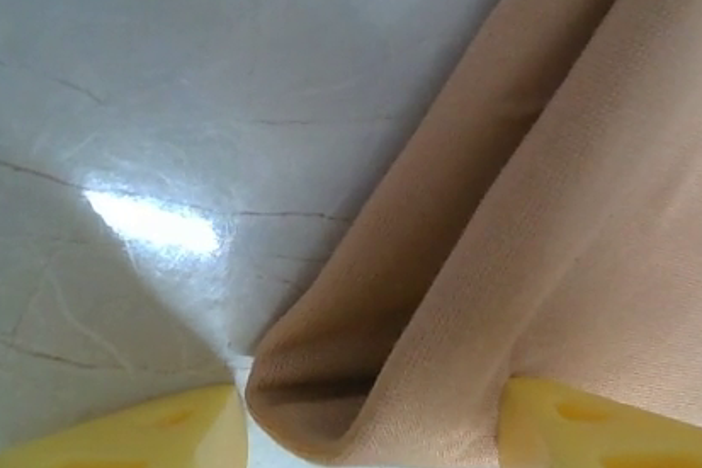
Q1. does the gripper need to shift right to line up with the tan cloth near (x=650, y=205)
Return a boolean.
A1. True

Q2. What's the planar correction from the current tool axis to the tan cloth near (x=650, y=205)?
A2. 4.0 cm right; 2.5 cm up

